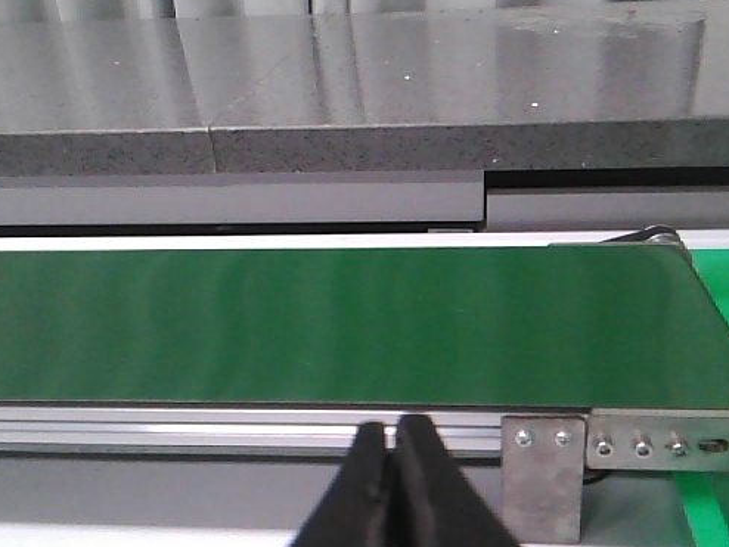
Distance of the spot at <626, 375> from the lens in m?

0.311

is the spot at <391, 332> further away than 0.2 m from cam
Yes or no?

Yes

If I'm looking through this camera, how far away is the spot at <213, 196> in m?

0.634

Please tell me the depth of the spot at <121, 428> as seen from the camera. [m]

0.325

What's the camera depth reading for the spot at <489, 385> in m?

0.312

